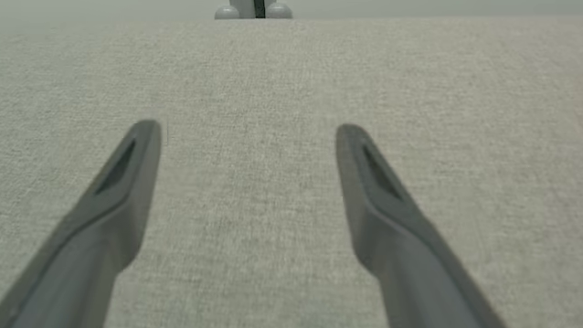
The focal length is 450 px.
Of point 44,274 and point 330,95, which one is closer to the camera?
point 44,274

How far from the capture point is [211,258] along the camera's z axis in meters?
0.181

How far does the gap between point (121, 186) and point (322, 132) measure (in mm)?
158

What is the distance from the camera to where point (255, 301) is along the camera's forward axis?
168 millimetres

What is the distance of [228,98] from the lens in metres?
0.260

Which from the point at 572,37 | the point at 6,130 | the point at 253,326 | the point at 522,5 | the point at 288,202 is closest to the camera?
the point at 253,326

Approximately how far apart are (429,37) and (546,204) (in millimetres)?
160

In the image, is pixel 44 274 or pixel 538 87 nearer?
pixel 44 274

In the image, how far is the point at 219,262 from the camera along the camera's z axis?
0.180 metres

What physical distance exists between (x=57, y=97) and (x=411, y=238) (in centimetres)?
26.4

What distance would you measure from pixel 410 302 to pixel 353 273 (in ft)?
0.338

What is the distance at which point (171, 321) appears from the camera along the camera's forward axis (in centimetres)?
16.3

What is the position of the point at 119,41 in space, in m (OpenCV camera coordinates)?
(-0.138, -0.098, 0.339)

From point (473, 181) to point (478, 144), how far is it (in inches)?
1.04

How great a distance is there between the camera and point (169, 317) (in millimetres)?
164

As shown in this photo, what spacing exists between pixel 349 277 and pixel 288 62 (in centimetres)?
16.2

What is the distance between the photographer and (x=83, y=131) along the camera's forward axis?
24.4 centimetres

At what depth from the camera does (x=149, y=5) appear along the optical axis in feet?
2.105

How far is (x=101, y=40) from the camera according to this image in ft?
1.133

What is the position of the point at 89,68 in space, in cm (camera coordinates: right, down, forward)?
(-14.4, -6.7, 30.2)

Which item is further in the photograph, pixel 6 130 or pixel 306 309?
pixel 6 130

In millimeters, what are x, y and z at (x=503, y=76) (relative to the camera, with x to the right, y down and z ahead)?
(124, -52, 267)

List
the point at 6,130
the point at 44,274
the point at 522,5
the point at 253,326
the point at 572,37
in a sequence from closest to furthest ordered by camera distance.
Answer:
1. the point at 44,274
2. the point at 253,326
3. the point at 6,130
4. the point at 572,37
5. the point at 522,5
